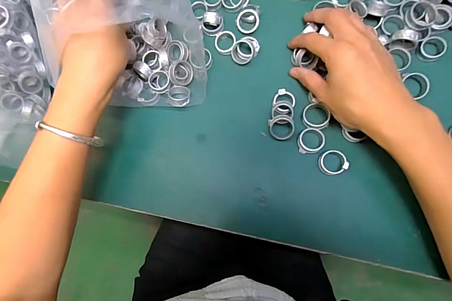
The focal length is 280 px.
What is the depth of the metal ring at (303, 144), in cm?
30.3
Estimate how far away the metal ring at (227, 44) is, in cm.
32.9
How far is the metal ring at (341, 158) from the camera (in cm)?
29.4
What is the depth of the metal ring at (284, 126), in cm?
30.5
